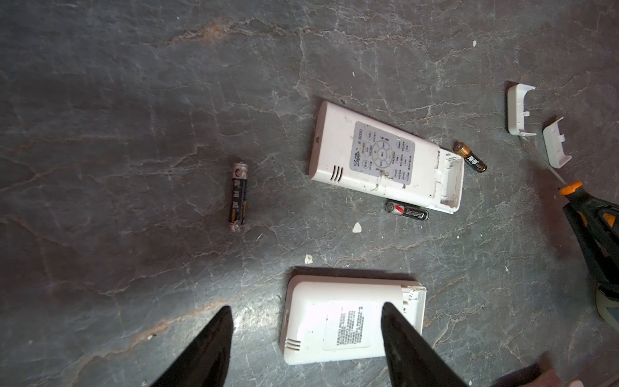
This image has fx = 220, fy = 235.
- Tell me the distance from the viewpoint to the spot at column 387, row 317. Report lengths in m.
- approximately 0.087 metres
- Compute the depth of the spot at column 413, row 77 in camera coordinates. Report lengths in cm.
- approximately 20.9 centimetres
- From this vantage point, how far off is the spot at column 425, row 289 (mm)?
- approximately 196 millimetres
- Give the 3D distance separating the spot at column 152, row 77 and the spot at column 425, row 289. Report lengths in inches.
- approximately 10.1 inches
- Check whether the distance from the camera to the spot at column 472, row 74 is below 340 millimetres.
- yes
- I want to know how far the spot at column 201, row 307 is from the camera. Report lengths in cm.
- approximately 14.0 centimetres
